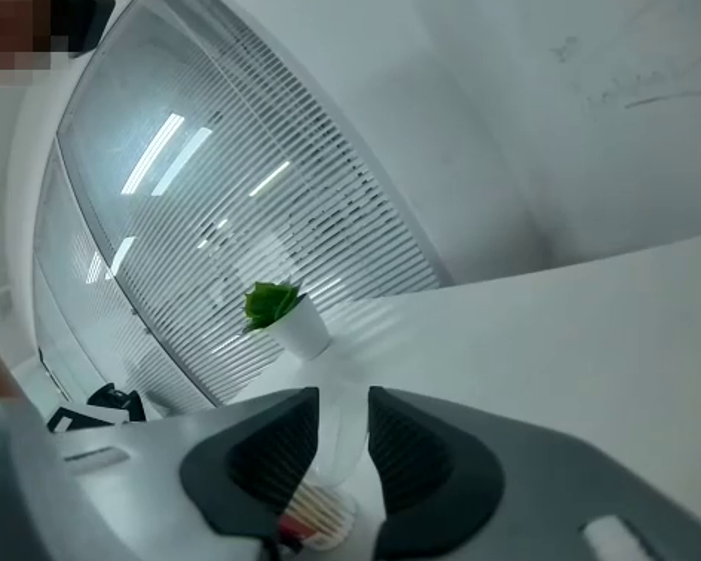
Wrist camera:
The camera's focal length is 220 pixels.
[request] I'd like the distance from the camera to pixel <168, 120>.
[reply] Approximately 53.3 centimeters
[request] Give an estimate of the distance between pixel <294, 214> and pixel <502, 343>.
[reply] Approximately 57.5 centimeters
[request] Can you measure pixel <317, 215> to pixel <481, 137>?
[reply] Approximately 48.6 centimeters
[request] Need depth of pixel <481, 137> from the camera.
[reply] Approximately 46.8 centimeters
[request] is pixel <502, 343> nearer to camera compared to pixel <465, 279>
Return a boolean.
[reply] True
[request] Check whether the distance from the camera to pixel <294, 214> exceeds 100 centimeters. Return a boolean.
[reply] False
